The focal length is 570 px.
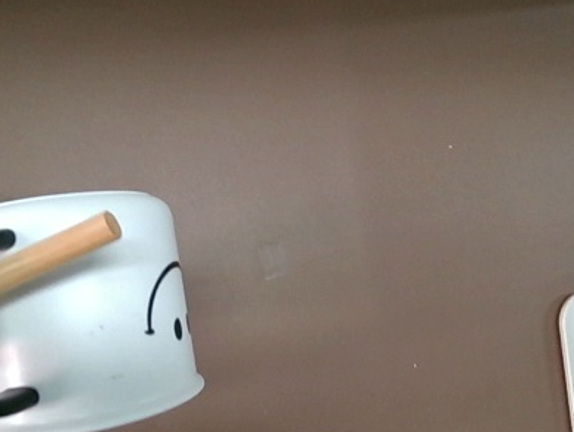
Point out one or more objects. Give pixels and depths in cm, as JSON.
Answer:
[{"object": "cup", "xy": [82, 318], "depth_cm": 19.9}]

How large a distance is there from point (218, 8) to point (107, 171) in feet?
0.60

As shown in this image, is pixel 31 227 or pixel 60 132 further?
pixel 60 132

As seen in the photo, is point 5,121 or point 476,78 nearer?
point 5,121

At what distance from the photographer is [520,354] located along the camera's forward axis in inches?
22.71

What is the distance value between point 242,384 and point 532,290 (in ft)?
1.04

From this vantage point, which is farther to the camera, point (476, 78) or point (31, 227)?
point (476, 78)

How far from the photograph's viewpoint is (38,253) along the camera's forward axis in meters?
0.17

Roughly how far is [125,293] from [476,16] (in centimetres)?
53.3

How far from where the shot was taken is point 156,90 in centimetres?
52.1

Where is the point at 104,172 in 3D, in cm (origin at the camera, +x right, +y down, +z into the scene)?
(-15.9, -3.7, 50.0)

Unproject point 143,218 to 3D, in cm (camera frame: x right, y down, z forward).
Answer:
(-5.5, 0.1, 21.7)

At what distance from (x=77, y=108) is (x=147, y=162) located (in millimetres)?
75

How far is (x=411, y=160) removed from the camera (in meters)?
0.57

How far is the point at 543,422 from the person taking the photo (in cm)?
57.4

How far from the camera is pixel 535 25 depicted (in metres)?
0.63

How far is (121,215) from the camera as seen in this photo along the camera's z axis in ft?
0.69

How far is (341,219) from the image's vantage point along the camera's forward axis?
54.8cm
